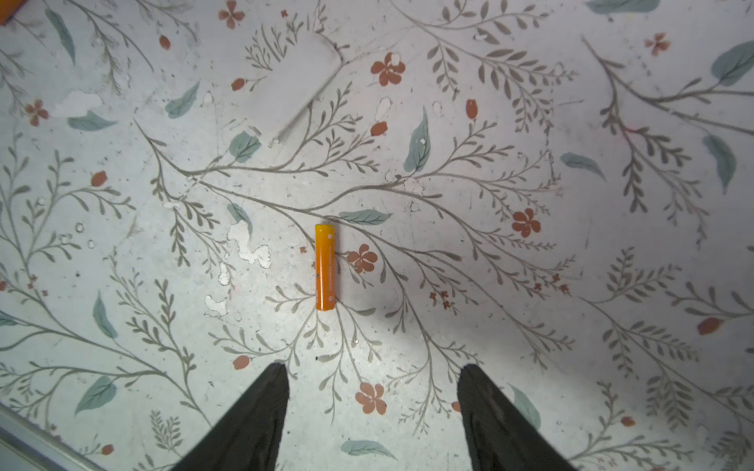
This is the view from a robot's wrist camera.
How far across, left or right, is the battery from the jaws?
left: 24 millimetres
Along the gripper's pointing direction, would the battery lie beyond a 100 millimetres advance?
nope
